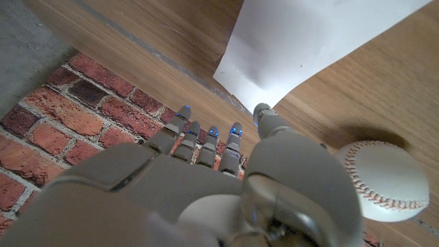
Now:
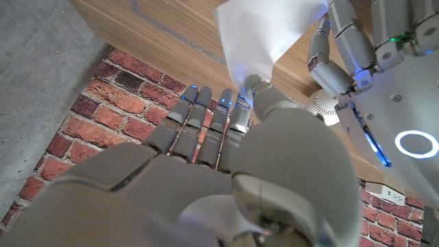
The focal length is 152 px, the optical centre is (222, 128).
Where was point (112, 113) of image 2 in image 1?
[54, 133]
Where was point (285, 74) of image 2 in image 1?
[291, 106]
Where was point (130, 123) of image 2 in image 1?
[78, 148]
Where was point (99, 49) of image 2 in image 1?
[61, 52]
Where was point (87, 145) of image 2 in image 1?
[8, 174]
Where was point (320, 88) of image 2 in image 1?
[361, 142]
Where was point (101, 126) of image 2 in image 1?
[35, 149]
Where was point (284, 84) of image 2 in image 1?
[290, 121]
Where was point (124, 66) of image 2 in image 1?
[86, 74]
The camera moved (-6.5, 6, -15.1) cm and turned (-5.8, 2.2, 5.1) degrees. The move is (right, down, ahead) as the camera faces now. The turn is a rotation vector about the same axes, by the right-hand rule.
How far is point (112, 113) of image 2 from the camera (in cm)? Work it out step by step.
In image 1: (54, 133)
Lens distortion: small
Corrected for the turn = (54, 133) rotated by (5.8, -2.2, -5.1) degrees = (42, 133)
Shift in x = 42 - 112 = -70 px
Pixels from centre = 42 - 222 = -180 px
Depth = (focal length · move right - pixels from centre · move ahead) / shift = (152 · (-6.5) - (-180) · (-15.1)) / (-70) = (-988 - 2718) / (-70) = -3706 / (-70) = 52.9 cm
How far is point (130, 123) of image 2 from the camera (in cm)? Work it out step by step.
In image 1: (78, 148)
Lens distortion: small
Corrected for the turn = (78, 148) rotated by (5.8, -2.2, -5.1) degrees = (70, 146)
Shift in x = 70 - 130 = -60 px
Pixels from centre = 70 - 222 = -152 px
Depth = (focal length · move right - pixels from centre · move ahead) / shift = (152 · (-6.5) - (-152) · (-15.1)) / (-60) = (-988 - 2295.2) / (-60) = -3283.2 / (-60) = 54.7 cm
